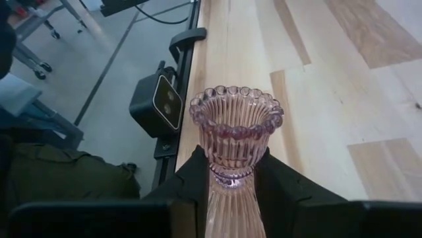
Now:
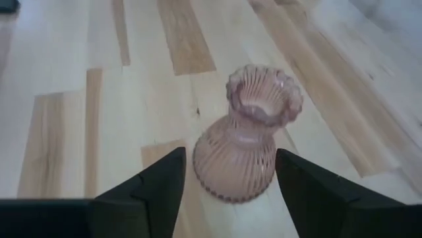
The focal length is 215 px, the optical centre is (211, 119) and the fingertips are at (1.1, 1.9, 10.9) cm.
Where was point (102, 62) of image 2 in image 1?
[282, 64]
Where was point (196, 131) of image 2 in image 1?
[420, 129]
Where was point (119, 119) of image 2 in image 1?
[314, 116]
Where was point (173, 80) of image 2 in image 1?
[369, 75]
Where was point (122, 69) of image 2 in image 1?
[304, 68]
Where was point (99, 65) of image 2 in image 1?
[280, 67]
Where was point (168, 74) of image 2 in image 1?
[360, 68]
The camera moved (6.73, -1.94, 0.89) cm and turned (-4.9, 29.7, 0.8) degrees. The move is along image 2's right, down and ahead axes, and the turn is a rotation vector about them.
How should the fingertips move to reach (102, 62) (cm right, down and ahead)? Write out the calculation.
Match in image 1: (282, 64)
Lens distortion: small
Corrected for the turn = (282, 64) rotated by (4.9, -29.7, -0.8) degrees = (167, 45)
Parallax in x = 167 - 102 = 65 px
Pixels from centre = 167 - 211 = -44 px
Depth = (focal length * move right - pixels from centre * move ahead) / parallax = (215 * 6.73 - (-44) * 0.89) / 65 = (1446.95 - (-39.16)) / 65 = 1486.11 / 65 = 22.9 cm
Right of the camera ~ -11.7 cm
Down from the camera ~ -6.2 cm
Offset = (right, down, depth) - fingertips = (-11.7, -6.2, 22.9) - (1.1, 1.9, 10.9) = (-12.8, -8.1, 12.0) cm
Between the fingers? no
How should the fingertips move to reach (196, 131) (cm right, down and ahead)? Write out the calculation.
Match in image 1: (420, 129)
Lens distortion: small
Corrected for the turn = (420, 129) rotated by (4.9, -29.7, -0.8) degrees = (267, 109)
Parallax in x = 267 - 196 = 71 px
Pixels from centre = 267 - 211 = 56 px
Depth = (focal length * move right - pixels from centre * move ahead) / parallax = (215 * 6.73 - 56 * 0.89) / 71 = (1446.95 - 49.84) / 71 = 1397.11 / 71 = 19.7 cm
Right of the camera = (x - centre x) * depth / focal length = (196 - 211) * 19.7 / 215 = -1.4 cm
Down from the camera = (y - centre y) * depth / focal length = (131 - 119) * 19.7 / 215 = 1.1 cm
Offset = (right, down, depth) - fingertips = (-1.4, 1.1, 19.7) - (1.1, 1.9, 10.9) = (-2.5, -0.8, 8.8) cm
Between the fingers? no
